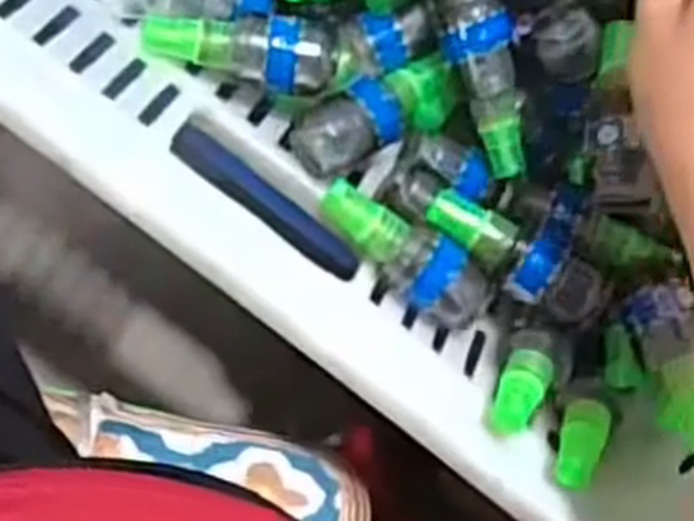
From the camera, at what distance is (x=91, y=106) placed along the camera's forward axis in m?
0.433

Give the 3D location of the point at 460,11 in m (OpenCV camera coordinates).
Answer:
(0.046, -0.100, 0.473)

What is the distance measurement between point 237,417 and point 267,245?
13.96 inches

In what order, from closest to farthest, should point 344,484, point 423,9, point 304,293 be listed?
point 304,293, point 423,9, point 344,484

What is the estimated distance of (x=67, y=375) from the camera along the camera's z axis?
30.95 inches

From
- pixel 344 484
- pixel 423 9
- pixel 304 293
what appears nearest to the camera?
pixel 304 293

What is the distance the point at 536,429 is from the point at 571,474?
0.028 m

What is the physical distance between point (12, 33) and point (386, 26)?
0.493 ft

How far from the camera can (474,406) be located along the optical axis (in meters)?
0.455

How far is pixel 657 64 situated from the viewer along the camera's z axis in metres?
0.361

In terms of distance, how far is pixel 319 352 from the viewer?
1.436ft

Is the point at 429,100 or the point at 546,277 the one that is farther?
the point at 429,100

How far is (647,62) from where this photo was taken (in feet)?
1.200

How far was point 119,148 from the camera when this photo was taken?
0.431 meters

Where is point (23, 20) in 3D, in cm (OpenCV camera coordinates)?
(-12.2, -9.0, 44.0)

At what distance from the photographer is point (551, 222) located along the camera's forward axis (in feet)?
1.537

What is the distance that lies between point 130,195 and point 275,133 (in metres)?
0.081

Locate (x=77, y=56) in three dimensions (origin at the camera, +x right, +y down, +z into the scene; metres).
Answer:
(-0.103, -0.078, 0.446)

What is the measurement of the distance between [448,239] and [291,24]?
0.339 feet

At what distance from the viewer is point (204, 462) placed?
543 mm

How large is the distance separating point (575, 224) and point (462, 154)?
0.061 metres

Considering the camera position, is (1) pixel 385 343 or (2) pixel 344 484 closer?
(1) pixel 385 343
